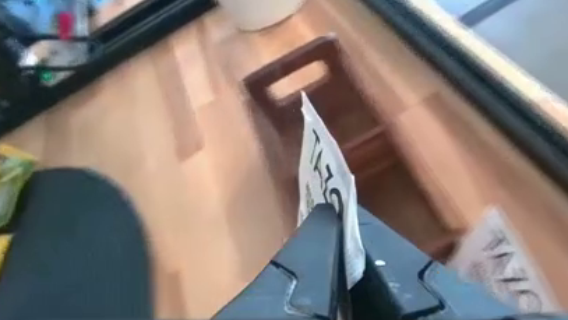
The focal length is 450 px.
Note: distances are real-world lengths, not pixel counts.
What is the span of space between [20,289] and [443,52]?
375mm

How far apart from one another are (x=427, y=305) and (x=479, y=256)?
136 mm

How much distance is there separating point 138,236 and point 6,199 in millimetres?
172

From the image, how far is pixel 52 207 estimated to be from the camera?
41.7 cm

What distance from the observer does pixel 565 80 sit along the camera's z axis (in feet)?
3.97

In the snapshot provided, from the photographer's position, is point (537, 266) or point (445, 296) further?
point (537, 266)

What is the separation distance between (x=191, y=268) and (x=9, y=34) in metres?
0.35

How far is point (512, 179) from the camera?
25.6 centimetres

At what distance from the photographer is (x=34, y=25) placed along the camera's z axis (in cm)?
52.5

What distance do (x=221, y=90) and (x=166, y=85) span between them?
0.242ft

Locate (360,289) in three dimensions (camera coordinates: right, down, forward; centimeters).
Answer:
(1.4, 2.4, 8.5)

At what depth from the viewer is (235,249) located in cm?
31.1

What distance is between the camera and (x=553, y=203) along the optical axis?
0.783 feet

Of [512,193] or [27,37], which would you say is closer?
[512,193]

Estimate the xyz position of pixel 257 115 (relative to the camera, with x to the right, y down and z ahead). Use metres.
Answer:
(-0.017, -0.030, 0.306)

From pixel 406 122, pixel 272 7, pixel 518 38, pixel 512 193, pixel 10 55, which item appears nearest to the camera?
pixel 512 193

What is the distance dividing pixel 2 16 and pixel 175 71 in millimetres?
194

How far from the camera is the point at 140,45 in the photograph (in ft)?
1.71

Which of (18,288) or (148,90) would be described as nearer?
(18,288)

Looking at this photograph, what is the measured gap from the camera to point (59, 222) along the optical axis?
401 mm

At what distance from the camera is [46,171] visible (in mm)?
457

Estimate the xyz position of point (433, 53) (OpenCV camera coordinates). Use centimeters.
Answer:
(10.8, -7.7, 32.2)

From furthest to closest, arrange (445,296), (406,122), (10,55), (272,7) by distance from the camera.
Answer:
1. (10,55)
2. (272,7)
3. (406,122)
4. (445,296)
